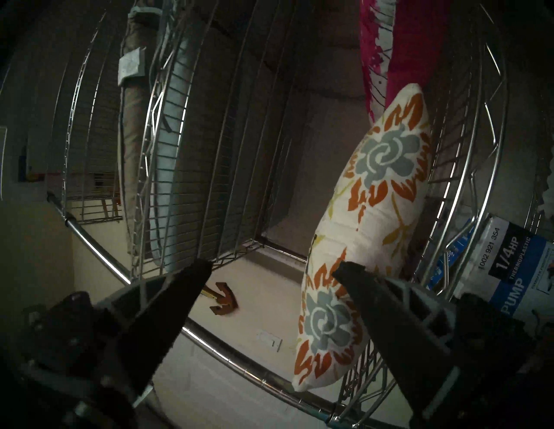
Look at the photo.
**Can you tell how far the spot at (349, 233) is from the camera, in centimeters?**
20.0 cm

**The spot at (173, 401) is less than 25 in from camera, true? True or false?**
False

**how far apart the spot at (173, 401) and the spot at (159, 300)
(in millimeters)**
1879 mm

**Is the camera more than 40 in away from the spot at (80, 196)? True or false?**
False

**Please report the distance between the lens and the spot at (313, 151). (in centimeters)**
76.3 cm

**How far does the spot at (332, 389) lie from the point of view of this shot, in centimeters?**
73.7 cm

